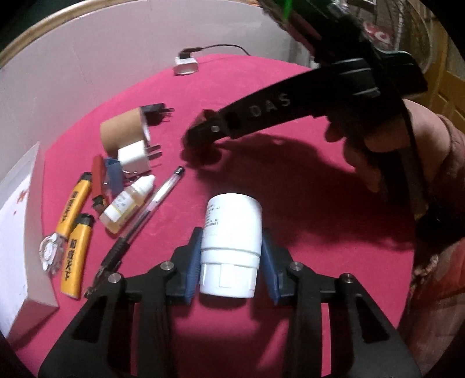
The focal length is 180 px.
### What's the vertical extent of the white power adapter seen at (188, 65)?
I'd say 2.9 cm.

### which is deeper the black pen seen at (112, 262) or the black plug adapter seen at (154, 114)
The black plug adapter is the farther one.

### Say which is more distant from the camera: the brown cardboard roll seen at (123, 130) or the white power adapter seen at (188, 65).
The white power adapter is farther.

